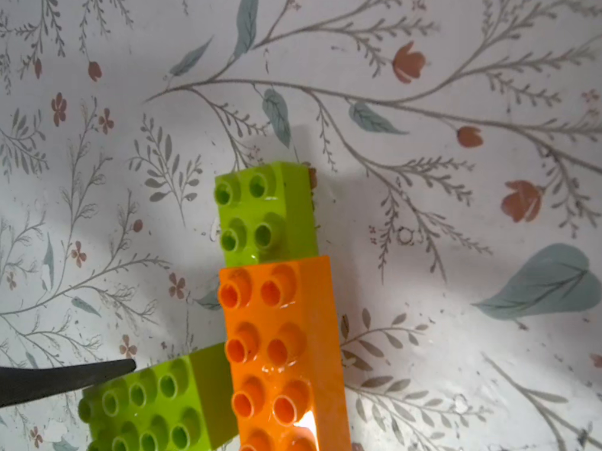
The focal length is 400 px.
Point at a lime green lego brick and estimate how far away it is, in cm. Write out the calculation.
Pixel: (263, 198)
Edges: (220, 219), (312, 207)
Apparent size = √((312 − 220)² + (219 − 207)²) = 93 px
True size ≈ 3.5 cm
Depth = focal length × true size / apparent size = 400 × 3.5 / 93 = 15.1 cm
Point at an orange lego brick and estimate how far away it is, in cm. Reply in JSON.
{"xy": [279, 307], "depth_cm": 11.7}
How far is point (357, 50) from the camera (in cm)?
14.2
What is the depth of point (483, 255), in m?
0.13
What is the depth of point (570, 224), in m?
0.12
